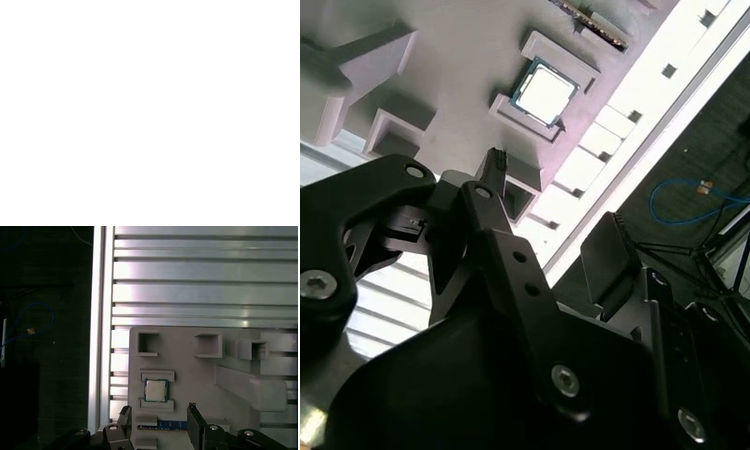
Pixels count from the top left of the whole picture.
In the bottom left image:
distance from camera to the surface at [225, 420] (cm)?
30.2 cm

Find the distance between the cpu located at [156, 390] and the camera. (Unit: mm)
293 mm

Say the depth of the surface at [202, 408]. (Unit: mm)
304 mm

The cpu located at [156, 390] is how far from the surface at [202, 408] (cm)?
8.4 cm

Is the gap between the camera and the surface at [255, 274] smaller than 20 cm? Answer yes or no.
No

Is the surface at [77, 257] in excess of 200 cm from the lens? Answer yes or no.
No

